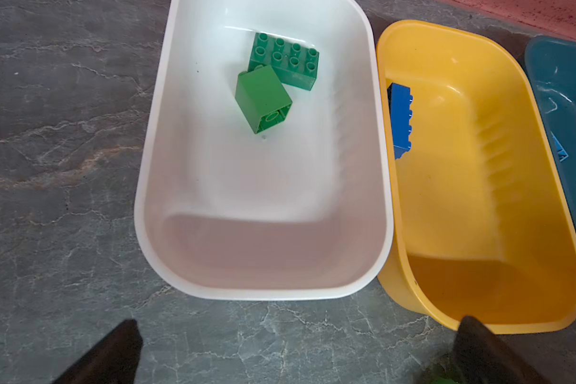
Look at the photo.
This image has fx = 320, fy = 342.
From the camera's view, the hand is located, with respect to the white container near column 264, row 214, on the right.
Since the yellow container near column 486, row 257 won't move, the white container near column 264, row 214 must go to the right in the image to meet it.
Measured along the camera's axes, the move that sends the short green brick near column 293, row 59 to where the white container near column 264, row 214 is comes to 2.3 cm left, 12.7 cm down and 3.4 cm back.
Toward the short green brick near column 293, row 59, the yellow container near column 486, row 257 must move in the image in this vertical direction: up.
